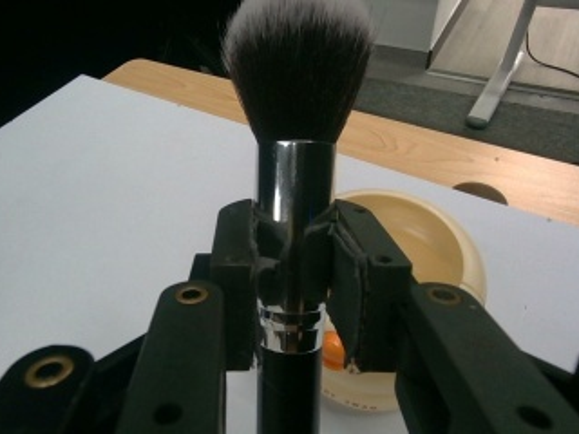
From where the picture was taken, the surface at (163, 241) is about thirty-four centimetres away.
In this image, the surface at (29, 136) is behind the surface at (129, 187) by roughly seven centimetres.
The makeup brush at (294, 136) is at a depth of eight centimetres.
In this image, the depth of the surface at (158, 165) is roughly forty-one centimetres.
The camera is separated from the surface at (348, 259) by eight centimetres.
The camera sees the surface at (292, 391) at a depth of nine centimetres.
